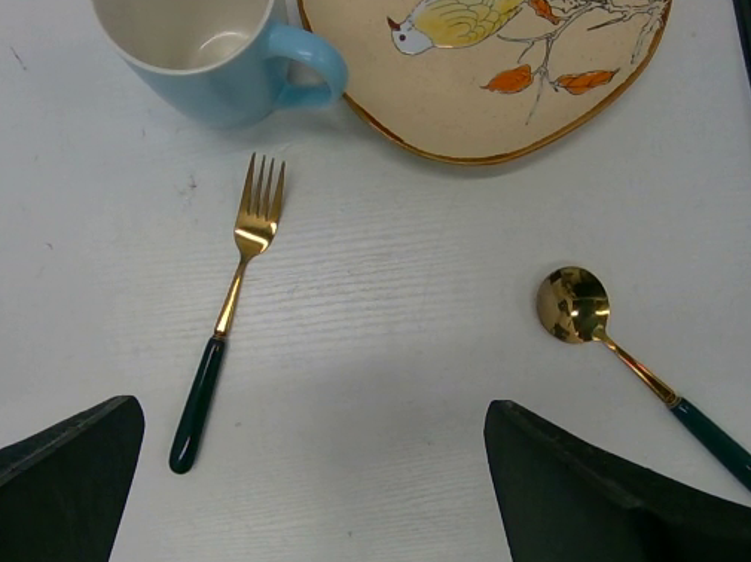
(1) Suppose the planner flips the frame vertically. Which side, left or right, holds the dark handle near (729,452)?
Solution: right
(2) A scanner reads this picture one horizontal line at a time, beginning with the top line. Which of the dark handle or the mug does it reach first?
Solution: the mug
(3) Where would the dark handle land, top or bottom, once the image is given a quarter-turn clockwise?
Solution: bottom
